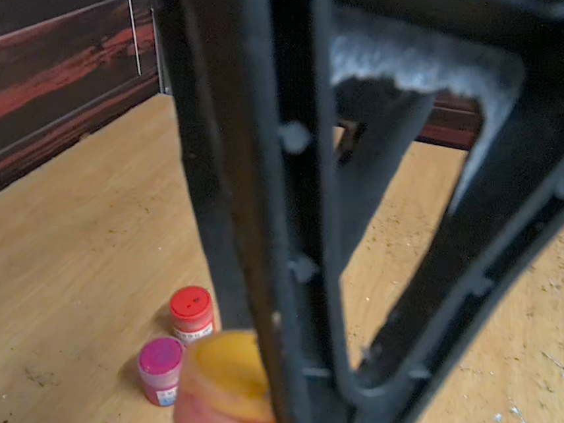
<question>From where this photo was taken, how far away is the spot at pixel (487, 144) (inches)? Digits only.</question>
<answer>2.5</answer>
<question>How far is the spot at pixel (113, 418) from where the picture was taken (inches)? Digits only.</question>
<answer>11.3</answer>
<question>Of the spot at pixel (63, 288) and the spot at pixel (61, 145), which one is farther from the camera?</question>
<answer>spot at pixel (61, 145)</answer>
